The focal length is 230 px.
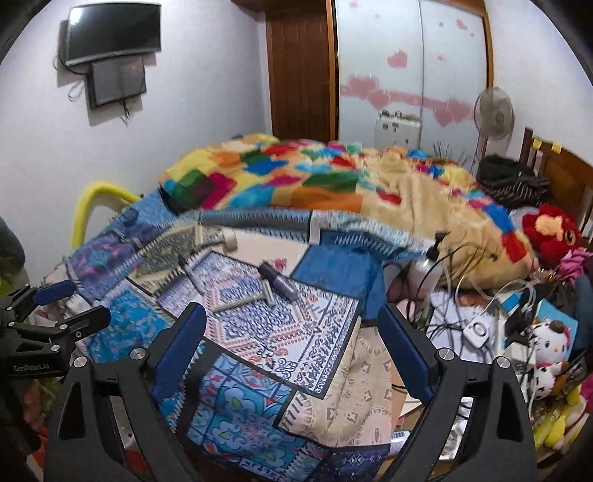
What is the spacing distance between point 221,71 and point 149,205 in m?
1.721

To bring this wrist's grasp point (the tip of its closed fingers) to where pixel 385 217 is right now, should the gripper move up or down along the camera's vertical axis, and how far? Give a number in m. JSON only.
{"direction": "up", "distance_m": 0.100}

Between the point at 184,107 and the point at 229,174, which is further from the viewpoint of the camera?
the point at 184,107

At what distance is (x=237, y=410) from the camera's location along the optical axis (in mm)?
232

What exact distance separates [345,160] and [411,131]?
930 millimetres

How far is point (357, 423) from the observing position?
21.9 cm

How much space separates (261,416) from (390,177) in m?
0.883

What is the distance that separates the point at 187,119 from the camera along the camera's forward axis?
1471 millimetres

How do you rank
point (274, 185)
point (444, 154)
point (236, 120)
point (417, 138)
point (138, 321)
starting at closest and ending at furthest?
point (138, 321)
point (274, 185)
point (417, 138)
point (444, 154)
point (236, 120)

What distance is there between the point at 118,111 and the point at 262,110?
1.976 m

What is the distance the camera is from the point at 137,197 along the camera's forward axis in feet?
3.784

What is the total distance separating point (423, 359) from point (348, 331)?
0.815 ft

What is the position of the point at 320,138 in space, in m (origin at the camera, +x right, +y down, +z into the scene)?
(0.375, -1.304, 2.562)

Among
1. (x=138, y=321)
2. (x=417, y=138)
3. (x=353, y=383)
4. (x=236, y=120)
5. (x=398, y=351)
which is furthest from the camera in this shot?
(x=236, y=120)

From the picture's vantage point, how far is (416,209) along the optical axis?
52.2 centimetres

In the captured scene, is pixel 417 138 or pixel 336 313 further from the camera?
pixel 417 138

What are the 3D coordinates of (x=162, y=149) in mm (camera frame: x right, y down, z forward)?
(-899, -675, 1343)

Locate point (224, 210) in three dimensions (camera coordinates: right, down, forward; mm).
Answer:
(-194, -103, 663)

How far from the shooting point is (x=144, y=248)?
1.655ft

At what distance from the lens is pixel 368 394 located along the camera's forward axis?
0.269m

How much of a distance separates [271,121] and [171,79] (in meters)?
1.638

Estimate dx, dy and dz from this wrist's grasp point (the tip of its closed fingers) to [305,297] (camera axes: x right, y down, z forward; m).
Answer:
(0.024, 0.048, 0.231)

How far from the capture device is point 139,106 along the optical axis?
1.024 metres

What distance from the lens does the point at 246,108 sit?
7.208ft

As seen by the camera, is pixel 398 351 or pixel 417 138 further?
pixel 417 138

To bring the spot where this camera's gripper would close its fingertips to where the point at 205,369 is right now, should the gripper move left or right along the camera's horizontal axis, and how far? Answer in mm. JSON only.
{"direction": "left", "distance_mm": 117}

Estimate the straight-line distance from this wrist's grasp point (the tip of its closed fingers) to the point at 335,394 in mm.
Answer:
187
